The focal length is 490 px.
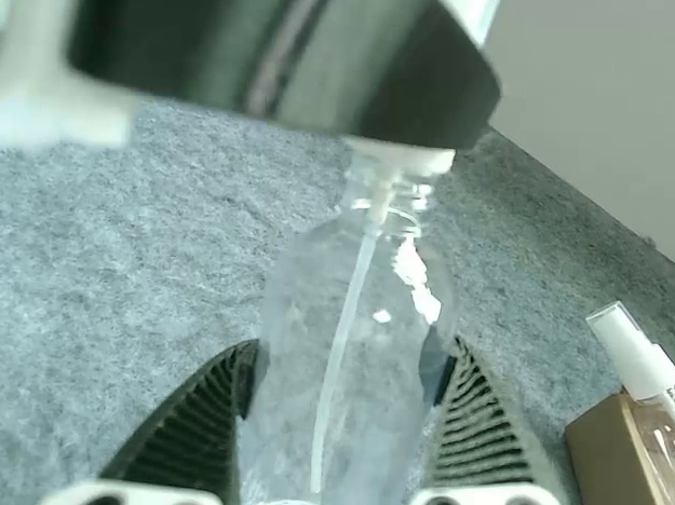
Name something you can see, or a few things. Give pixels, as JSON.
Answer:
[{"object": "clear plastic bottle", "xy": [352, 349]}]

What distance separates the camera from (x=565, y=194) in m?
0.431

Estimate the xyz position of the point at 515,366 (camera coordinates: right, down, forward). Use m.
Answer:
(0.100, 0.064, 0.273)

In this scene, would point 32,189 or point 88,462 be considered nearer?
point 88,462

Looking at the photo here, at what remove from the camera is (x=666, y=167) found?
0.388 m

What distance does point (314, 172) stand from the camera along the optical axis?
1.076ft

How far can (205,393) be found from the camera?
0.098 metres

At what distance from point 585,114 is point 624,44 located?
0.194ft

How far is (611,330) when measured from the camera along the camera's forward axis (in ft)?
0.734

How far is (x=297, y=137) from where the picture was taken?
1.139 feet

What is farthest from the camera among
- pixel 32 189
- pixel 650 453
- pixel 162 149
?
pixel 162 149

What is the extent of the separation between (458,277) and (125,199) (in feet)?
0.648

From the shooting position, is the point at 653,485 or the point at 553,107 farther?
the point at 553,107

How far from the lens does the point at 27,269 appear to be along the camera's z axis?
0.694 ft

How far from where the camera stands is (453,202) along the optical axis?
36.3 centimetres

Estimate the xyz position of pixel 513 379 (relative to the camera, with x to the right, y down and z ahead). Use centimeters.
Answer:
(9.6, 6.9, 26.6)

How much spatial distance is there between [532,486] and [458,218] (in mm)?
285

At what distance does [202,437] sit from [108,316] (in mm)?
141
